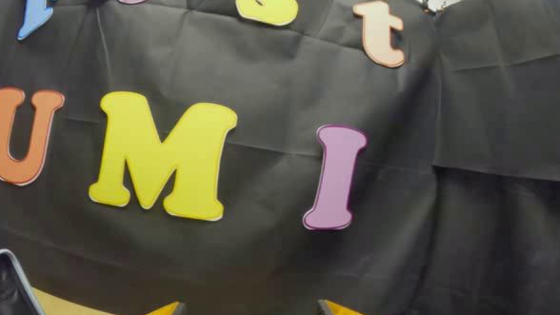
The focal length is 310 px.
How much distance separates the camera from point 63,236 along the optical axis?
0.647 m

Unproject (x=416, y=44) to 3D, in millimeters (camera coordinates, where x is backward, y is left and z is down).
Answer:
(-1015, -509, -484)

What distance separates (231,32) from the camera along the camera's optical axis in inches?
31.78

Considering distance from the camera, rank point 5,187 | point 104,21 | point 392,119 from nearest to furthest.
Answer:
point 5,187 < point 104,21 < point 392,119

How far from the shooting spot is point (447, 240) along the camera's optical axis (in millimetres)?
953

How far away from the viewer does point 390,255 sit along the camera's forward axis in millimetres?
930

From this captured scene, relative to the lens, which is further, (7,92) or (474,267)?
(474,267)

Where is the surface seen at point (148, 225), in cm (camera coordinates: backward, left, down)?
(-70.4, 32.2, 18.3)

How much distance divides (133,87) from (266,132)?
0.372 meters

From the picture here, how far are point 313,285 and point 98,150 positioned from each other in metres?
0.728

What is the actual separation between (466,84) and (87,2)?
4.152 ft

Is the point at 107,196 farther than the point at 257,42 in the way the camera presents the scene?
No

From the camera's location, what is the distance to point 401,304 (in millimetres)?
962

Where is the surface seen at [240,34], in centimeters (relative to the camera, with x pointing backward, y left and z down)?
(-81.3, 9.9, -39.3)

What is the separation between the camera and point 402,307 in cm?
96.6

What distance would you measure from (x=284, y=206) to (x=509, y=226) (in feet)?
2.391

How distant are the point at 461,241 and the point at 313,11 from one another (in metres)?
0.966

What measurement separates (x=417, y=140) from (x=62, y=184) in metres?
1.085

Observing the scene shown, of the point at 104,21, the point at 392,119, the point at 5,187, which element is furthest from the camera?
the point at 392,119

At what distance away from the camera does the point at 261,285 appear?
777mm

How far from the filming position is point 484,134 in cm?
89.3

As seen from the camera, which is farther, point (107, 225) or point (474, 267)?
point (474, 267)

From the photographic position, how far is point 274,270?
786 mm
